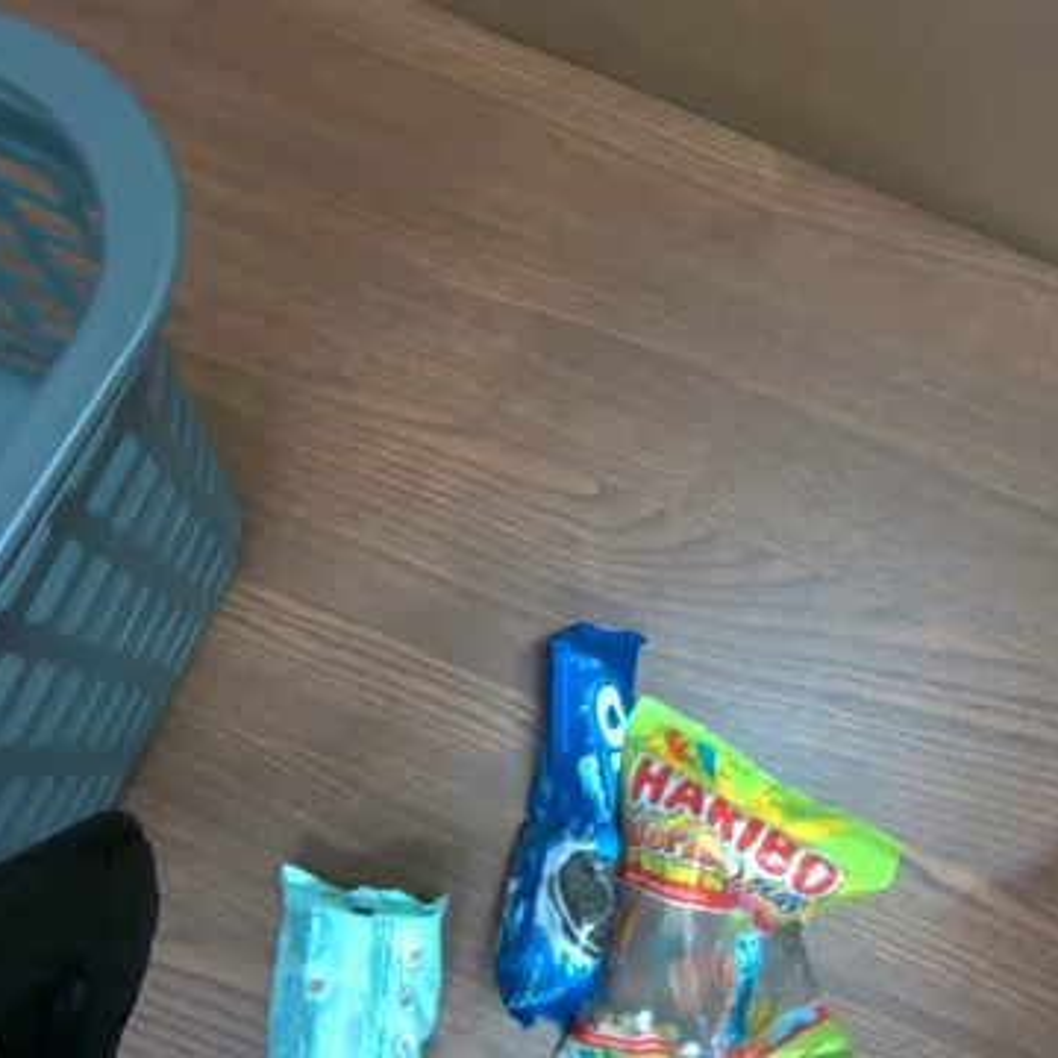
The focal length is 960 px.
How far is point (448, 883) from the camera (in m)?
0.466
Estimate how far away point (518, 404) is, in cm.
53.8
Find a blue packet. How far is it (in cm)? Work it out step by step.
Pixel: (559, 900)
Edge pixels: (528, 820), (618, 836)
Size in pixels = sqrt((618 - 528)^2 + (836 - 820)^2) = 91 px
True size ≈ 4.6 cm
Distance = focal length * true size / size in pixels = 960 * 4.6 / 91 = 48.5 cm
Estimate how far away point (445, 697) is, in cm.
48.9
